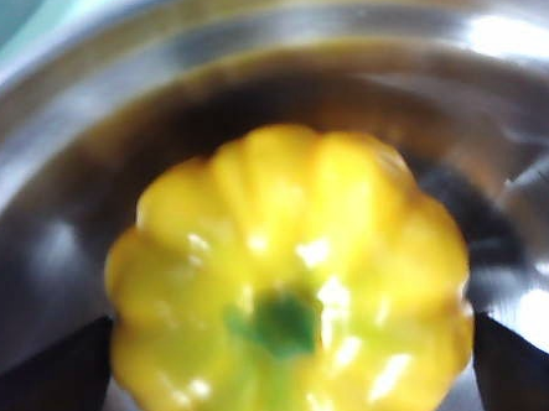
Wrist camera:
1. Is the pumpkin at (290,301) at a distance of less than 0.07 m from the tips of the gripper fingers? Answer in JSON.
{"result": true}
